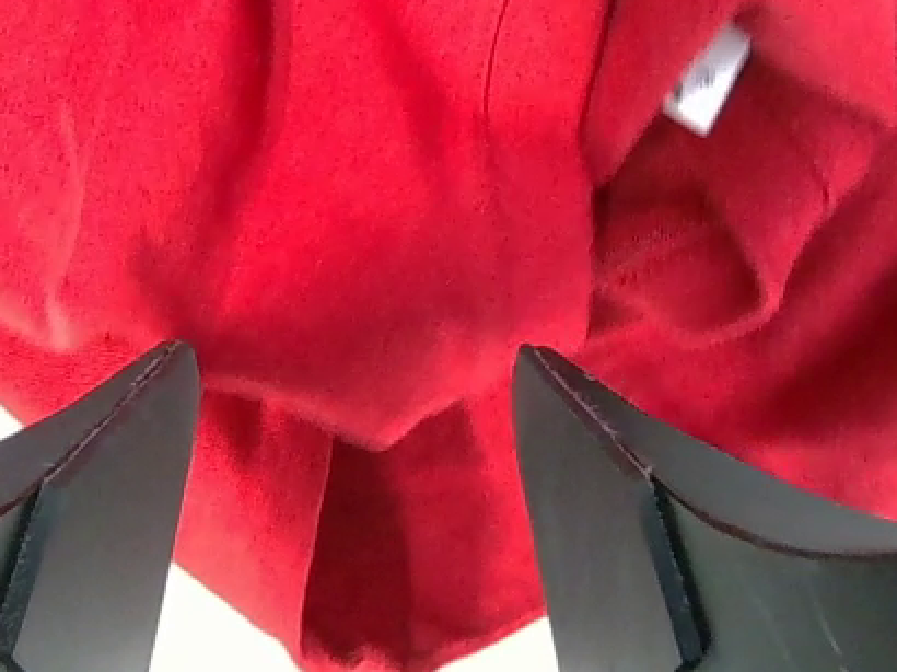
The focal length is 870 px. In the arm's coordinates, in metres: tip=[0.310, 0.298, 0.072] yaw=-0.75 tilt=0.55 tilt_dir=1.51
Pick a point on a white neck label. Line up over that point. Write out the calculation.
White neck label: at (709, 79)
Going straight down, the gripper lands at: (385, 312)
Offset right in the picture ≈ 0.051 m
Offset up in the picture ≈ 0.046 m
Picture right, in the arm's axes = (cos(yaw), sin(yaw)) = (cos(-0.75), sin(-0.75)) = (0.732, -0.682)
Picture up, in the arm's axes = (-sin(yaw), cos(yaw)) = (0.682, 0.732)
Move = offset right * picture right + offset up * picture up = 0.051 * (0.732, -0.682) + 0.046 * (0.682, 0.732) = (0.069, -0.001) m
New position = tip + move = (0.310, 0.298) + (0.069, -0.001) = (0.379, 0.297) m
Distance to move = sqrt(0.069^2 + (-0.001)^2) = 0.069 m
Lined up to begin with (within 0.02 m)? 0.069 >= 0.02, so no
